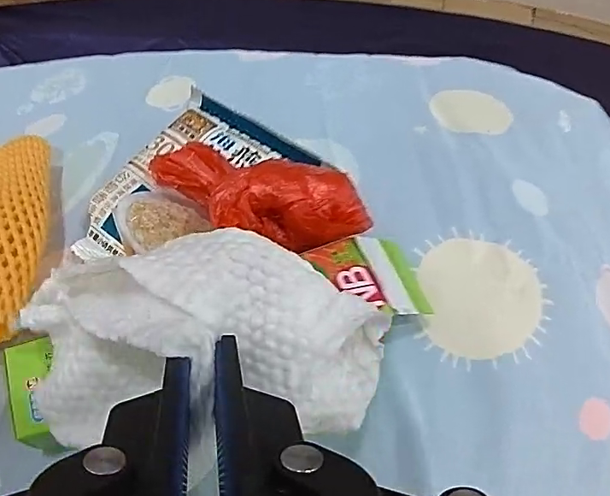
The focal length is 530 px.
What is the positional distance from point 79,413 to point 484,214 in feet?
0.684

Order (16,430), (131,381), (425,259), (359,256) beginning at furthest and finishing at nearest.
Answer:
(425,259), (359,256), (16,430), (131,381)

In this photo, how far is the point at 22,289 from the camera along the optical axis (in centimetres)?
20.2

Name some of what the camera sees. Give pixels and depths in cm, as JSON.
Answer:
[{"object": "white paper towel", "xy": [226, 320], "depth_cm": 13.2}]

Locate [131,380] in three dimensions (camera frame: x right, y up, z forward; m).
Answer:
(-0.044, -0.035, 0.129)

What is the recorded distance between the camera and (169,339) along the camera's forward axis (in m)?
0.128

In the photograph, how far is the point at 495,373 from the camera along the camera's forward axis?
0.206 metres

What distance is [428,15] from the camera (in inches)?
15.21

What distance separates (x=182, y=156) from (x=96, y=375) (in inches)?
4.99

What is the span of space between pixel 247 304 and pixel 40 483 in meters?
0.075

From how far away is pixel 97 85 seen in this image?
352mm

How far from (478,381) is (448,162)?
12.7 centimetres

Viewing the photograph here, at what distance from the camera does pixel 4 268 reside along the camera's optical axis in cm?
20.1

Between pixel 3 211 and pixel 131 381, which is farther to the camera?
pixel 3 211

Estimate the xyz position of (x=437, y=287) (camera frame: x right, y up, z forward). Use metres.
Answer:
(0.060, -0.018, 0.232)

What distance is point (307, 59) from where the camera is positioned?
35.8 cm

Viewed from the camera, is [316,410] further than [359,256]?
No

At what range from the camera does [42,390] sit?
0.435 ft
